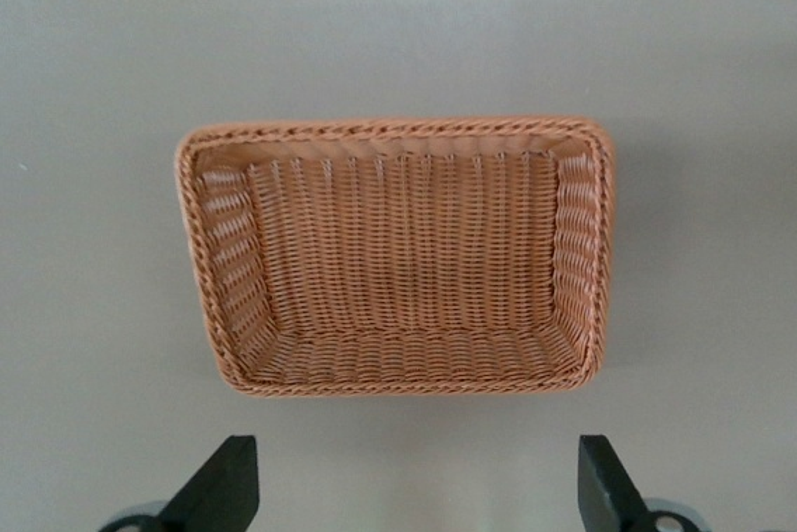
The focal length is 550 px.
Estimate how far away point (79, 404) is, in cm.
55.9
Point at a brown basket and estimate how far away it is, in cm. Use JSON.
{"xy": [382, 256], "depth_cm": 50.4}
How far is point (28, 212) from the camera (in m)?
0.49
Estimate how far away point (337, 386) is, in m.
0.49
